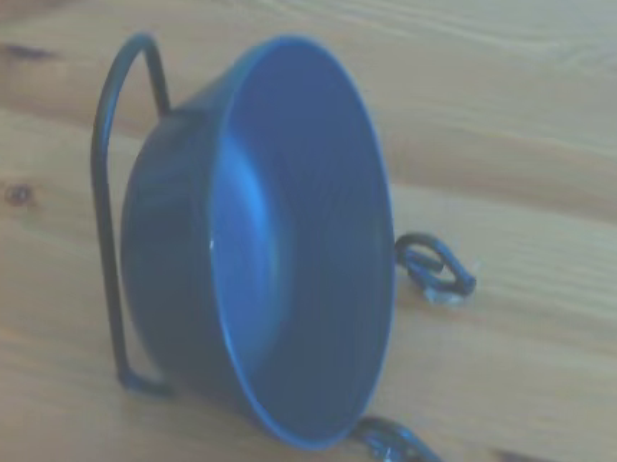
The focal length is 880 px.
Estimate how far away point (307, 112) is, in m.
0.317
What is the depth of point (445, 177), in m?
0.379
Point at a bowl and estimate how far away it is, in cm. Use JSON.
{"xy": [274, 240], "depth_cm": 34.6}
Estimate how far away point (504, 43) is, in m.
0.411
